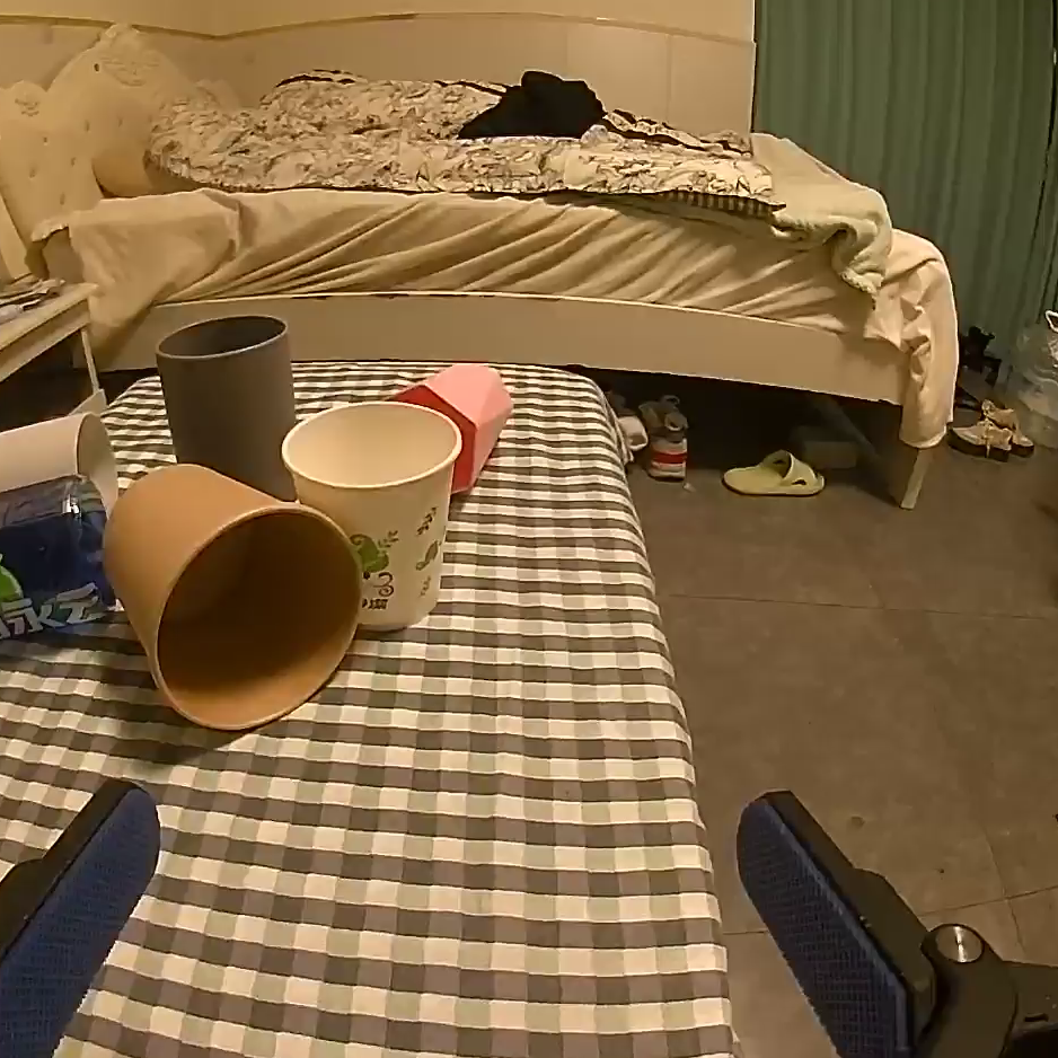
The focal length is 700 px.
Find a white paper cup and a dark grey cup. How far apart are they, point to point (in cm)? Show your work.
White paper cup: pixel (373, 464), depth ≈ 29.6 cm
Dark grey cup: pixel (229, 388), depth ≈ 31.7 cm
Offset across the image ≈ 8.6 cm
Depth offset = 31.7 - 29.6 = 2.1 cm
Distance = √(offset across the image² + depth offset²) = √(8.6² + 2.1²) = 8.9 cm
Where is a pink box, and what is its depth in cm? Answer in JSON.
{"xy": [467, 393], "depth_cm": 37.7}
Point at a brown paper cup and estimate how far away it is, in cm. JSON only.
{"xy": [236, 587], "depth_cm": 31.0}
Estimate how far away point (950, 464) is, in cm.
158.3
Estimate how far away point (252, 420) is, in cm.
33.3
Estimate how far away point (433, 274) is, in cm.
120.0
